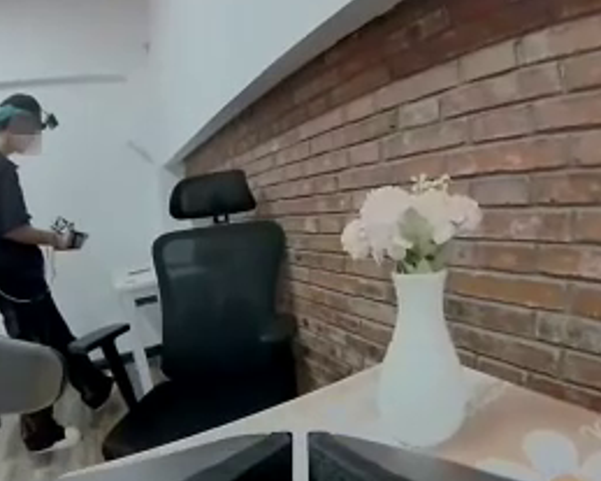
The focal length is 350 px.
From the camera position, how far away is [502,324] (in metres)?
0.604

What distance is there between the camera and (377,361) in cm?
93.8

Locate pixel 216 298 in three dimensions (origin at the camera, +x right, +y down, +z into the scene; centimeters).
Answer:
(-30.7, 21.2, 125.1)

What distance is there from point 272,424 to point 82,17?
2995mm

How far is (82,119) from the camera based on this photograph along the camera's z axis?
219.3 cm

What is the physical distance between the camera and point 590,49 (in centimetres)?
40.9

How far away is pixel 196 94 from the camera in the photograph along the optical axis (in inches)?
60.47

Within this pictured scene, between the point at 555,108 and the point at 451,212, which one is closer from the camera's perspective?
the point at 451,212

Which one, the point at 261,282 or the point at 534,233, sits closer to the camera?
the point at 534,233

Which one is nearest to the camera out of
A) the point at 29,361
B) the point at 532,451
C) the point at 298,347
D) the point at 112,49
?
the point at 29,361

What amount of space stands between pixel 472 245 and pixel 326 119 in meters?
0.565

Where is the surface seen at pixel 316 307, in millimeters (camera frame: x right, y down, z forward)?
(56, 230, 1175)

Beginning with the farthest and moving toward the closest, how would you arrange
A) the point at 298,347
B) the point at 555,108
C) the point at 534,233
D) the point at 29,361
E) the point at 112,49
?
the point at 112,49, the point at 298,347, the point at 534,233, the point at 555,108, the point at 29,361

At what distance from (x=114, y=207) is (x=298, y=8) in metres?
2.089

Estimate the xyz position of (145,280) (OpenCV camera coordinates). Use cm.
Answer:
(-81.4, 20.1, 172.8)

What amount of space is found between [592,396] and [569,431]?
8.66 inches

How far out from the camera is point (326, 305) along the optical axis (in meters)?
1.126

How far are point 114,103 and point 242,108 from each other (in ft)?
5.176

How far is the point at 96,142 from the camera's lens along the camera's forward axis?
225.7 centimetres

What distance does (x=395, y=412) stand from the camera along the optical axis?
364 millimetres

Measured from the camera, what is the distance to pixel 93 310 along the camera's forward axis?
7.531ft

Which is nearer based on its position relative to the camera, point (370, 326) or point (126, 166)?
point (370, 326)

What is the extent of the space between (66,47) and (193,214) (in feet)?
6.372
